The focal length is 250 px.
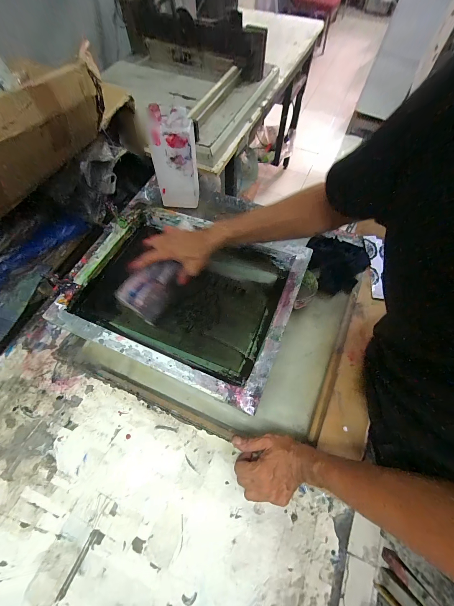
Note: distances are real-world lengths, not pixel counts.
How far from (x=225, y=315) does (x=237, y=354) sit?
8.8 centimetres

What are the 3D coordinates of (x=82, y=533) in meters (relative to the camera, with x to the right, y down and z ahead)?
(-0.224, 0.358, 0.376)

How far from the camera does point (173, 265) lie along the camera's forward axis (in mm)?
492

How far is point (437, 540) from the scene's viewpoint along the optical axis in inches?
8.68

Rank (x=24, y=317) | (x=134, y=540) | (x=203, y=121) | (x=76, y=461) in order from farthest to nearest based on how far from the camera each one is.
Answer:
1. (x=203, y=121)
2. (x=24, y=317)
3. (x=76, y=461)
4. (x=134, y=540)

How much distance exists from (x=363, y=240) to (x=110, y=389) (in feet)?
2.194

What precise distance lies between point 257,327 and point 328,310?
185mm

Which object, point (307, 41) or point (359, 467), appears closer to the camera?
point (359, 467)

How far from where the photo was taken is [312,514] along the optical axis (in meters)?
0.391

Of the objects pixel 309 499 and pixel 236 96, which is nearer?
pixel 309 499

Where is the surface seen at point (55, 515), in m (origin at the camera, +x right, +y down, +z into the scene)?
(-0.271, 0.338, 0.387)

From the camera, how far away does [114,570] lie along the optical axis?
1.165ft

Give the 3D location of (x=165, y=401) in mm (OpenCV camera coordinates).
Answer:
(-116, 189, 476)

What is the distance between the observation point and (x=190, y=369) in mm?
431

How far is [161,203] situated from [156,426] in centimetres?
56.9

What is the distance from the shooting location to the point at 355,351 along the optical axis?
0.521m

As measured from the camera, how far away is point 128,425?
0.449m

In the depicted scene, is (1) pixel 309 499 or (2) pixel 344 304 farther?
(2) pixel 344 304

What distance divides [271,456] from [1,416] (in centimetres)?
48.1

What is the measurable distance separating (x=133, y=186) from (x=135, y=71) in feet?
1.696

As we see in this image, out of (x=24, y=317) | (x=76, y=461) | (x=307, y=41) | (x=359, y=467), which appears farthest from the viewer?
(x=307, y=41)

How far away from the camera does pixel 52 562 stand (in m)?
0.359

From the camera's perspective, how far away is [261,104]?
105.9cm
